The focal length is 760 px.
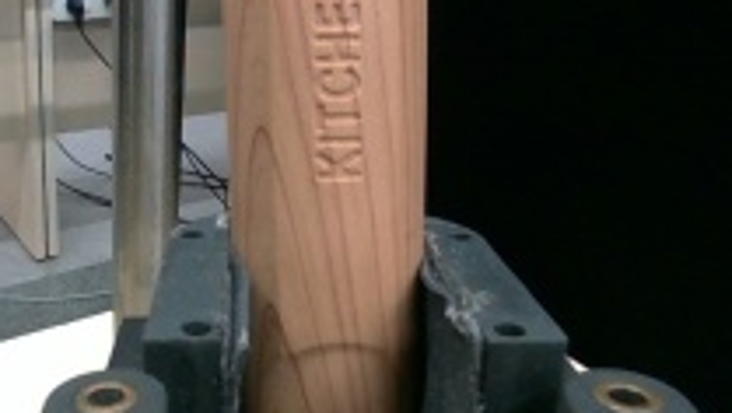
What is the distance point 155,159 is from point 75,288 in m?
1.637

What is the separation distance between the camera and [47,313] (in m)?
1.588

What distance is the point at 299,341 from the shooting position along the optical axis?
0.299 feet

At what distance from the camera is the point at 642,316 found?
119.5cm

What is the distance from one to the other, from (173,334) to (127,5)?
0.437ft

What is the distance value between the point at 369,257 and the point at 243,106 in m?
0.023

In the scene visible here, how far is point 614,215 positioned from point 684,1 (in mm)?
314

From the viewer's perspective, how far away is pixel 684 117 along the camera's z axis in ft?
3.637

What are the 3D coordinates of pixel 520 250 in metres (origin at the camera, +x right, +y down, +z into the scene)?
(0.254, 0.075, 1.335)

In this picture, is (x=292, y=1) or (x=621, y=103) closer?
(x=292, y=1)

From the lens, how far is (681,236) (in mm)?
1138

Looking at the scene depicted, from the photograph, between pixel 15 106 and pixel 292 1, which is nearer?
pixel 292 1

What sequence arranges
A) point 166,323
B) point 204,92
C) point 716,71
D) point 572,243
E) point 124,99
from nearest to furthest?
point 166,323 → point 124,99 → point 716,71 → point 572,243 → point 204,92

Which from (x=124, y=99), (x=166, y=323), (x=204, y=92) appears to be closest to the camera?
(x=166, y=323)

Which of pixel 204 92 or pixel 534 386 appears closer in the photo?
pixel 534 386

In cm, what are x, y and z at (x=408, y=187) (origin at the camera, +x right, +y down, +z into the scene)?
(0.5, -0.2, 9.3)

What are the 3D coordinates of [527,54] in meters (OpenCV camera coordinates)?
(0.250, -0.242, 1.264)

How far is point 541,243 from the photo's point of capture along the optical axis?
4.273ft

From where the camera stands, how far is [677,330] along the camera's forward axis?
3.809ft

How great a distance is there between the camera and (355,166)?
0.294 feet

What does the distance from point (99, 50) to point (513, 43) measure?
2.929 feet

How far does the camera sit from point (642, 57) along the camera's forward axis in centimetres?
113.6

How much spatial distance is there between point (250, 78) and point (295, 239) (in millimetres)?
20
